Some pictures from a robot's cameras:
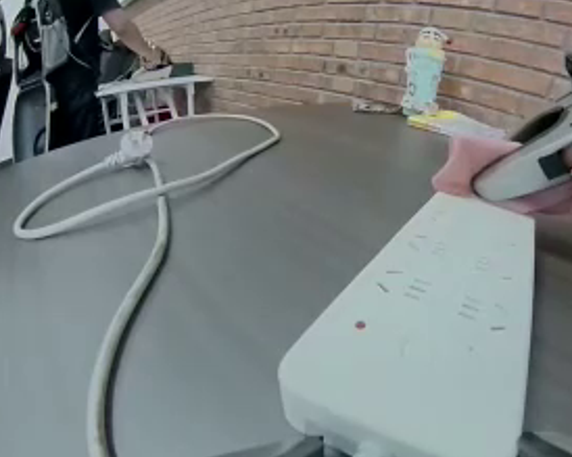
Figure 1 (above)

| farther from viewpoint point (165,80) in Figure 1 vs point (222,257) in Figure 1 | point (165,80) in Figure 1 |
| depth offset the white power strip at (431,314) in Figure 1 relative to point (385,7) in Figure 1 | -74.8 centimetres |
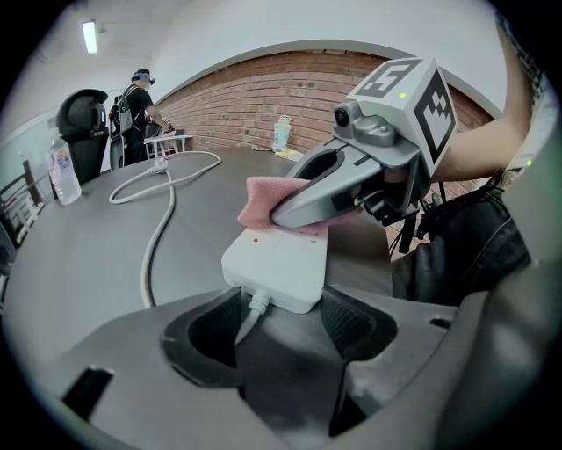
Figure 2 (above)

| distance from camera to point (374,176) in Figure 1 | 35.0 centimetres |
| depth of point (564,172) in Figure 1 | 15.5 centimetres |
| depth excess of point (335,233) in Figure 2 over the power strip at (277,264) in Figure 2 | 10.4 centimetres |
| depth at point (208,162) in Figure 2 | 39.5 centimetres |
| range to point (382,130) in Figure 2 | 7.3 centimetres |
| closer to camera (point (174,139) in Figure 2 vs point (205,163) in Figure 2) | point (205,163) in Figure 2 |
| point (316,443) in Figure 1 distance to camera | 8.0 centimetres |
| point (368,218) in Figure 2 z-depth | 27.6 centimetres |
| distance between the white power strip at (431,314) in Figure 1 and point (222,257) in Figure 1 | 14.4 centimetres |
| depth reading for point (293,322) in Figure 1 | 16.1 centimetres |
